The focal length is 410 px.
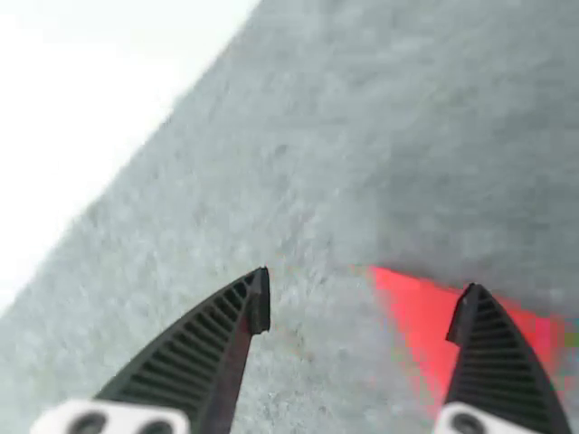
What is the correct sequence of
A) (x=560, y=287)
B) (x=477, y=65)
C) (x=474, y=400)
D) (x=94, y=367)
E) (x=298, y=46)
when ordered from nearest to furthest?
(x=474, y=400) < (x=560, y=287) < (x=477, y=65) < (x=298, y=46) < (x=94, y=367)

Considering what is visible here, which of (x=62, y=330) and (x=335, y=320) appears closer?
(x=335, y=320)

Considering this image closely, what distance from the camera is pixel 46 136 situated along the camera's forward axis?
1.117 ft

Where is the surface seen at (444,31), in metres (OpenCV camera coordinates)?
(0.070, -0.080, 0.183)

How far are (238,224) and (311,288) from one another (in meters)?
0.06

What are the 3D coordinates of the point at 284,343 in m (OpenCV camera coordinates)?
(0.000, 0.062, 0.196)

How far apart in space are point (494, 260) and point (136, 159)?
0.25 metres

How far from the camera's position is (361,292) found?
0.582 feet

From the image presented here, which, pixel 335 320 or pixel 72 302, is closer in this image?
pixel 335 320

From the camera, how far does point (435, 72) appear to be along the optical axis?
181 mm

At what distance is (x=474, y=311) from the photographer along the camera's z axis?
106mm

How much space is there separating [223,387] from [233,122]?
0.18 metres

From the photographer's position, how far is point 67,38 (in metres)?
0.31

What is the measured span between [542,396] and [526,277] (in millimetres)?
72

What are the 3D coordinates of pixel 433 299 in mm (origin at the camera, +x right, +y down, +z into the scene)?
(57, 33, 157)

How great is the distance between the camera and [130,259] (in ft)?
0.95

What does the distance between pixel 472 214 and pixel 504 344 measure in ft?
0.23

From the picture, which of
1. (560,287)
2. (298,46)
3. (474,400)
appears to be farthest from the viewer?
(298,46)

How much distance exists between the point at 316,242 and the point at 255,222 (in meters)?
0.04

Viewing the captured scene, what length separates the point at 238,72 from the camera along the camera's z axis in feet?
0.87

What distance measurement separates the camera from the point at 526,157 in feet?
0.49

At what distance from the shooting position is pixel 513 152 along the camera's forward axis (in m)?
0.15

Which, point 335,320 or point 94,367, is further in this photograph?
point 94,367
